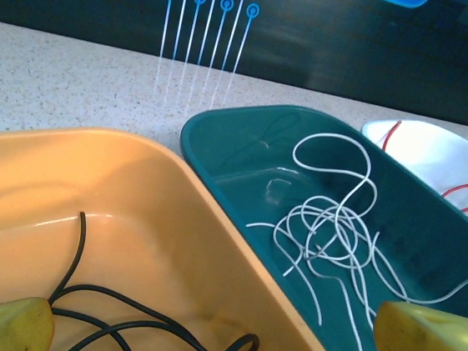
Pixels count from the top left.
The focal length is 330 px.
**Question:** Which direction, left or right, aligns the end effector with the teal tray at pixel (233, 159)?
**Answer:** It's right for the teal tray at pixel (233, 159).

**Question:** Is the yellow tray at pixel (150, 209) left or right of the robot hand?
**Answer:** Left!

**Question:** would 0.2 m of forward travel leave the gripper short of the yellow tray at pixel (150, 209)
**Answer:** No

